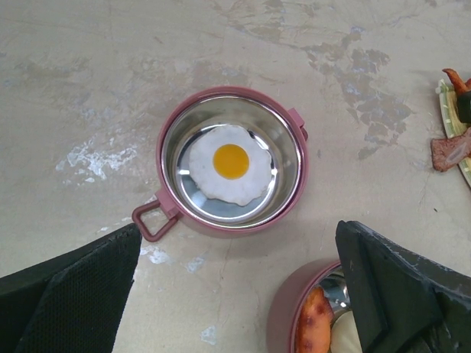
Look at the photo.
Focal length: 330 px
For alignment with the egg bowl at <224, 106>, the direction of travel is left.
I need to move sideways to line up with the food at <451, 150>, and the move is 0.258 m to the right.
Along the camera's viewing axis, the egg bowl at <224, 106> is 0.344 m out.
For the fingertips to be even with the food at <451, 150>, the arm must advance 0.226 m.
